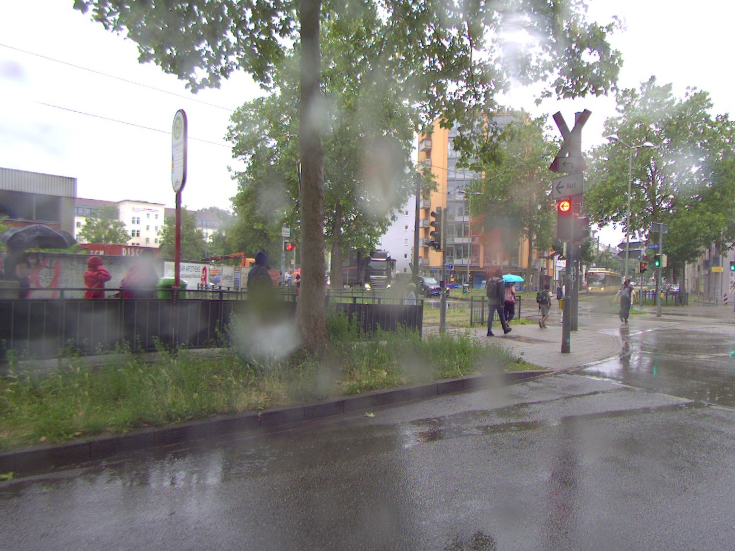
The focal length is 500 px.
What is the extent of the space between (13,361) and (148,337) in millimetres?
1541

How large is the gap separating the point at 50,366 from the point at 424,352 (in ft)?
17.4

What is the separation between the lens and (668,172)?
41.4 metres

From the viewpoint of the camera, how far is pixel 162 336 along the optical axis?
7.24m

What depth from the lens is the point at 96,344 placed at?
19.0ft

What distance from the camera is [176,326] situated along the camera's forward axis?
7.38 meters

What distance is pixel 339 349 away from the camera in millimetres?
7079

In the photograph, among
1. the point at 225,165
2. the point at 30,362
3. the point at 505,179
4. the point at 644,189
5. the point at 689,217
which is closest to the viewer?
the point at 30,362

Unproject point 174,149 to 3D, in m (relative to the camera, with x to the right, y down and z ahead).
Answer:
(-2.81, -1.76, 7.34)

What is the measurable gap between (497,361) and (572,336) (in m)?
5.81

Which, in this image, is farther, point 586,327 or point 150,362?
point 586,327

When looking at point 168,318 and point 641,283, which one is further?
point 641,283

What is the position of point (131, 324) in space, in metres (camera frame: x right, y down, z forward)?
(-3.28, 0.66, 7.00)

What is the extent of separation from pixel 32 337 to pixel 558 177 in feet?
32.1

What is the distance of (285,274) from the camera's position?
6928 millimetres

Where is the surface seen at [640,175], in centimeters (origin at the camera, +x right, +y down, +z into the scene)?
(2031, -710, 3694)

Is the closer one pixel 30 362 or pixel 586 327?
pixel 30 362

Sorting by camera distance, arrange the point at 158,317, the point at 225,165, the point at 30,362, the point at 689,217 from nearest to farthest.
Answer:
the point at 30,362 < the point at 158,317 < the point at 225,165 < the point at 689,217

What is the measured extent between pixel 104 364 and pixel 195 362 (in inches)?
49.4

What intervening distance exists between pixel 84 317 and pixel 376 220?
117 feet

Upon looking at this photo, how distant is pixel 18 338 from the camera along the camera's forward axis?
244 inches

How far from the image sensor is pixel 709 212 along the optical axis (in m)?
32.9

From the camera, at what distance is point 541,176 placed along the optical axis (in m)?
10.9
